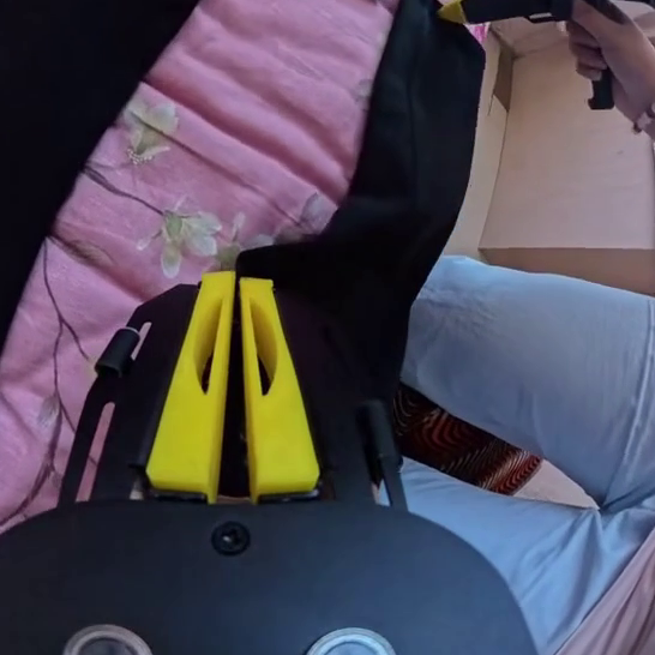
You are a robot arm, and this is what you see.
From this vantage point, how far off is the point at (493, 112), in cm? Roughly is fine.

Depth: 120 centimeters.

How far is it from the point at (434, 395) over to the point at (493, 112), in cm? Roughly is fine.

Looks like 138 centimeters.

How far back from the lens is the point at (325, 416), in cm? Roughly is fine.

I'd say 8 centimeters.

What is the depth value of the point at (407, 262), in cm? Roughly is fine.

The point at (407, 262) sits about 24 centimeters away.

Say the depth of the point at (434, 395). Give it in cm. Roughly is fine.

Around 43 centimeters.

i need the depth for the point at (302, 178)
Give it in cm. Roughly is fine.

It's roughly 19 centimeters from the lens.

